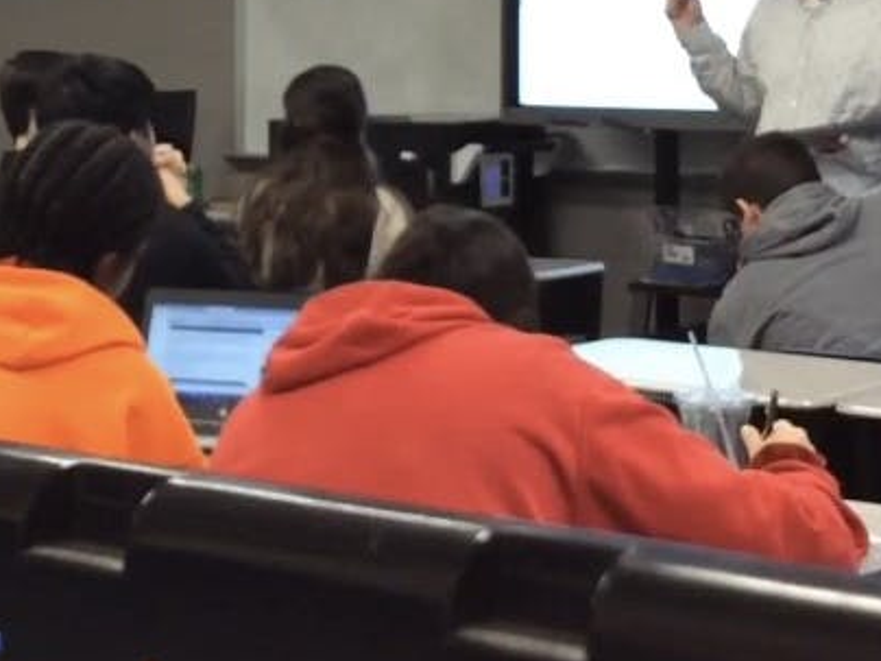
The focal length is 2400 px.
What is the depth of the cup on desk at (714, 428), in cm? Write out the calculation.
Endpoints: (673, 399), (749, 458)
Real size ≈ 12.5 cm
Size in pixels = √((749 − 673)² + (458 − 399)²) = 96 px
Distance = focal length × real size / size in pixels = 2400 × 12.5 / 96 = 312.5 cm
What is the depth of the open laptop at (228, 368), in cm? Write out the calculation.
Endpoints: (145, 313), (298, 313)
Real size ≈ 24.7 cm
Size in pixels = 298 − 145 = 153 px
Distance = focal length × real size / size in pixels = 2400 × 24.7 / 153 = 387.5 cm
